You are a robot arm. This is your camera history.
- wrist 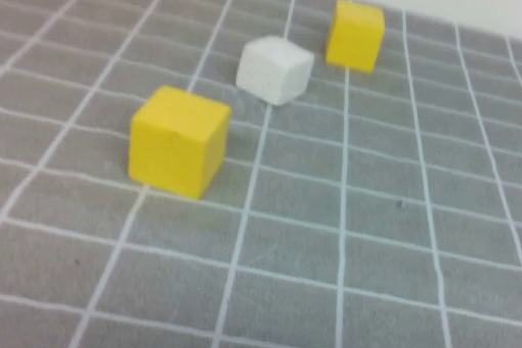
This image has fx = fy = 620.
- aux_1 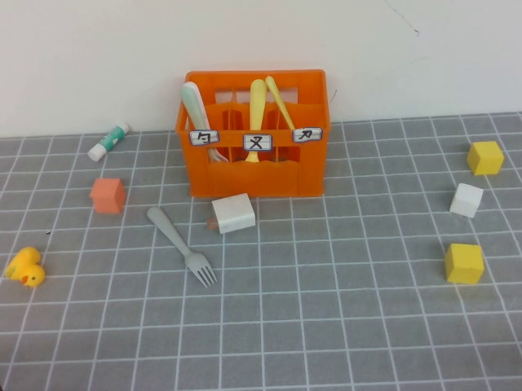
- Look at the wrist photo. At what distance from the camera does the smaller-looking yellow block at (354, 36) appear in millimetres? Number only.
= 450
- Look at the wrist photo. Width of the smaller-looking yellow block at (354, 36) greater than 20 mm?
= Yes.
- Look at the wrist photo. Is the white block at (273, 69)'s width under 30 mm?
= No.
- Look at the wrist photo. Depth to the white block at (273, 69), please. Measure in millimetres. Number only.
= 382
